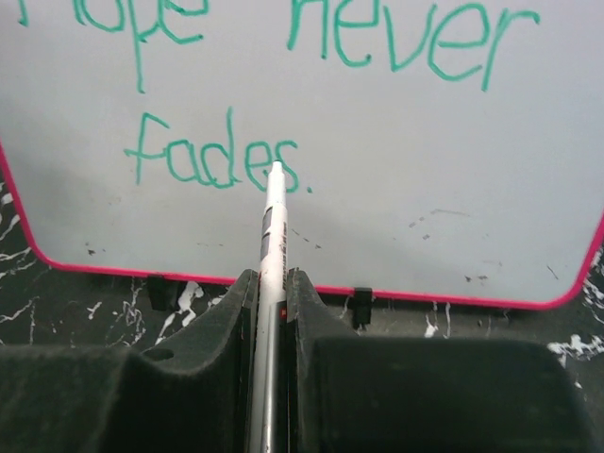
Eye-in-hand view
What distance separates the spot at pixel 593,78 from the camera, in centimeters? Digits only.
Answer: 22.4
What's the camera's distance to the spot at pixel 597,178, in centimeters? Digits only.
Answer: 24.9
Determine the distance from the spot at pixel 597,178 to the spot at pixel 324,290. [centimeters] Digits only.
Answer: 19.1
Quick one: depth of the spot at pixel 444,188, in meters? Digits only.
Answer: 0.264
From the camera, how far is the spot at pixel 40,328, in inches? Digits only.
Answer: 13.4
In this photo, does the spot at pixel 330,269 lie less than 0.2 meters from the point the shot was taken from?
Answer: nope
